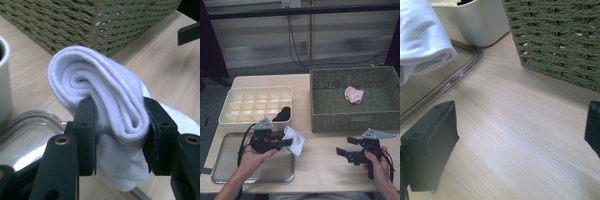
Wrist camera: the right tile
the point at (455, 69) camera depth (m) ... 0.294
the point at (442, 53) or the point at (468, 86) in front ... point at (442, 53)
3D dist the point at (468, 86) to the point at (435, 57) (m) ... 0.065
d(the point at (568, 73), the point at (592, 152)) (m) ... 0.082
which nearer the point at (568, 73) or the point at (592, 152) ... point at (592, 152)
